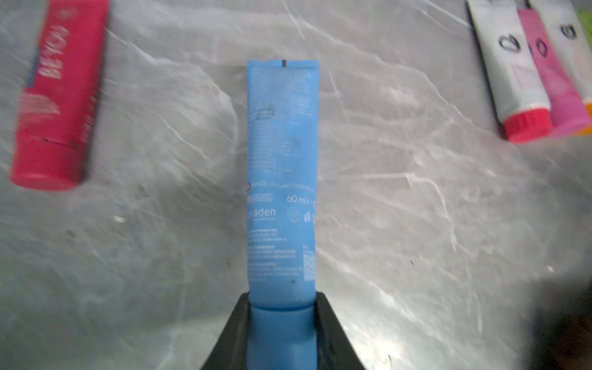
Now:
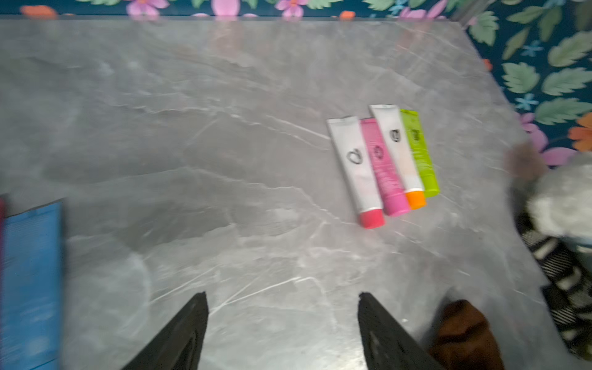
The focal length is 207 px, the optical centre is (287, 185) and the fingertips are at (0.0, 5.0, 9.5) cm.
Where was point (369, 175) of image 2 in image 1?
[531, 67]
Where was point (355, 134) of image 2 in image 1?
[511, 18]
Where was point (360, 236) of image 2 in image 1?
[497, 150]
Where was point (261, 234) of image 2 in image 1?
[371, 112]
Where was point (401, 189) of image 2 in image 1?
[577, 95]
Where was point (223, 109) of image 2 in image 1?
out of view
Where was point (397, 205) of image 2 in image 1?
[570, 114]
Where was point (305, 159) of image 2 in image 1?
[432, 42]
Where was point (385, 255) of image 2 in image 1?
[530, 182]
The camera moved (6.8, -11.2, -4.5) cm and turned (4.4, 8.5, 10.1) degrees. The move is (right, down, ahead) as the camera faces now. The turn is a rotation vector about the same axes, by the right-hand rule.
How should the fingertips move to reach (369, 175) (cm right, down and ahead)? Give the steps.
In image 1: (531, 67)
Lens distortion: small
Corrected for the turn = (531, 67) rotated by (-4.4, -8.5, -10.1) degrees = (443, 70)
Shift in y = 70 - 175 = -105 px
Pixels from centre = 70 - 185 = -115 px
Depth = (focal length · move down - pixels from centre · move ahead) / shift = (207 · (-11.2) - (-115) · (-4.5)) / (-105) = (-2318.4 - 517.5) / (-105) = -2835.9 / (-105) = 27.0 cm
Right of the camera = (x - centre x) · depth / focal length = (369 - 287) · 27.0 / 207 = 10.7 cm
Down from the camera = (y - centre y) · depth / focal length = (175 - 185) · 27.0 / 207 = -1.3 cm
From the fingertips = (right, down, depth) - fingertips = (10.7, -1.3, 27.0) - (0.0, 5.0, 9.5) = (10.7, -6.3, 17.5) cm
Is that point where the fingertips would close? no
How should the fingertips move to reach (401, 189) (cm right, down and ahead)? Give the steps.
In image 1: (577, 95)
Lens distortion: small
Corrected for the turn = (577, 95) rotated by (-4.4, -8.5, -10.1) degrees = (480, 88)
Shift in y = 88 - 189 = -101 px
Pixels from centre = 88 - 185 = -97 px
Depth = (focal length · move down - pixels from centre · move ahead) / shift = (207 · (-11.2) - (-97) · (-4.5)) / (-101) = (-2318.4 - 436.5) / (-101) = -2754.9 / (-101) = 27.3 cm
Right of the camera = (x - centre x) · depth / focal length = (401 - 287) · 27.3 / 207 = 15.0 cm
Down from the camera = (y - centre y) · depth / focal length = (189 - 185) · 27.3 / 207 = 0.5 cm
From the fingertips = (right, down, depth) - fingertips = (15.0, 0.5, 27.3) - (0.0, 5.0, 9.5) = (15.0, -4.5, 17.8) cm
Is that point where the fingertips would close? no
